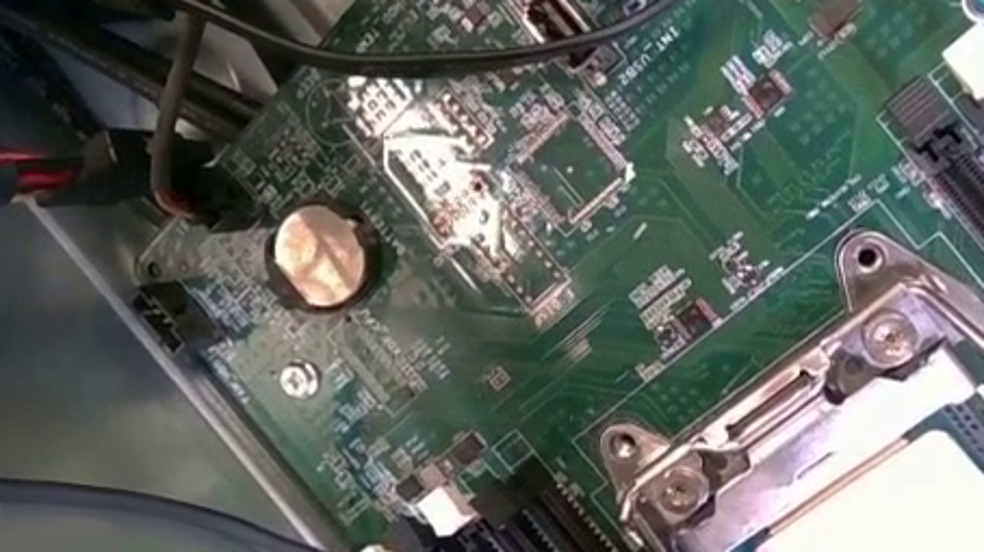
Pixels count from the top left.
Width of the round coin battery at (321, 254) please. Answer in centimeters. 2.1
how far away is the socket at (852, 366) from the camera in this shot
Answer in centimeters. 14.5
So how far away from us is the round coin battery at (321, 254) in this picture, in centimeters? 16.6
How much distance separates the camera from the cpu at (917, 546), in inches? 5.8
